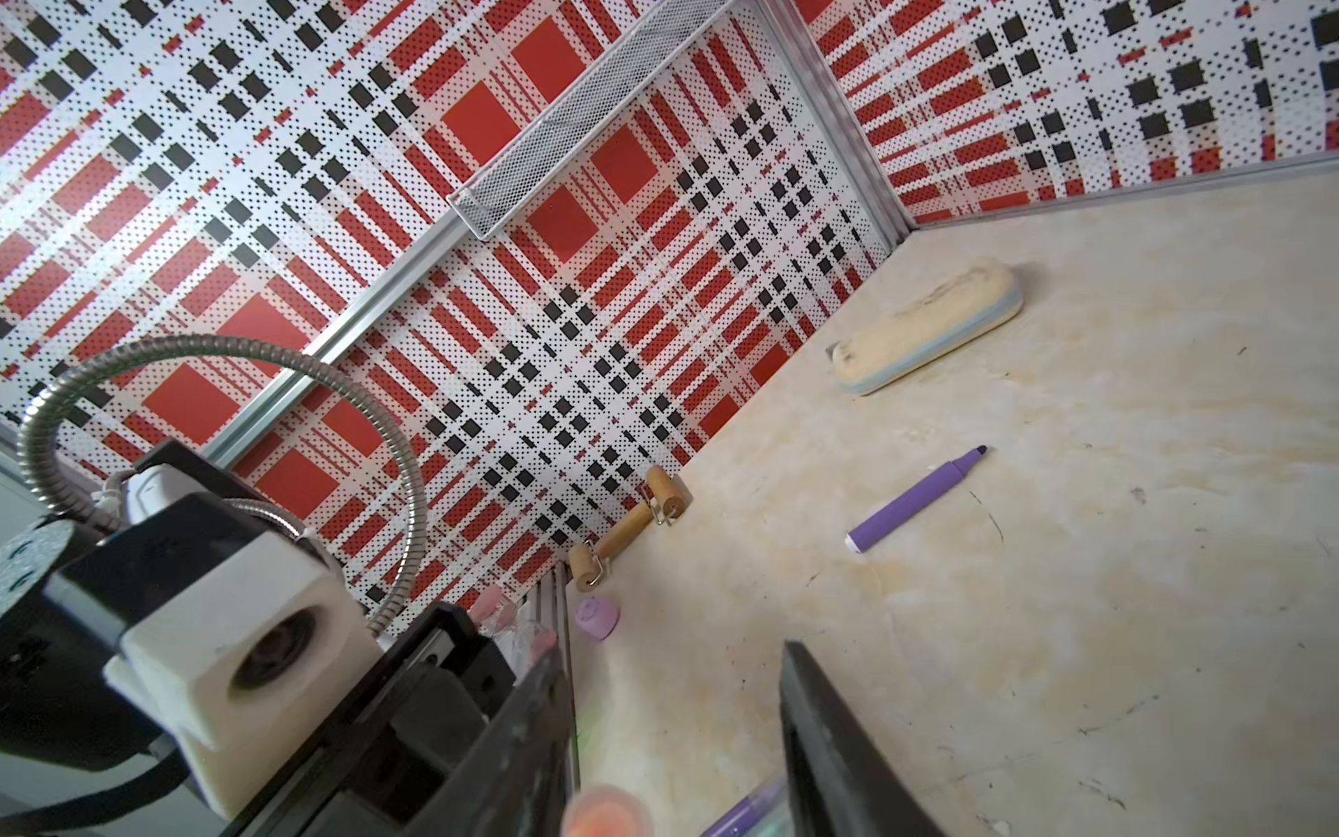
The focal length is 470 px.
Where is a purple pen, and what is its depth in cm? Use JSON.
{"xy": [950, 472], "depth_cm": 35.2}
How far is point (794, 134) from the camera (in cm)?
69.9
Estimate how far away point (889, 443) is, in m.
0.434
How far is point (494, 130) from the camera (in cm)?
59.0
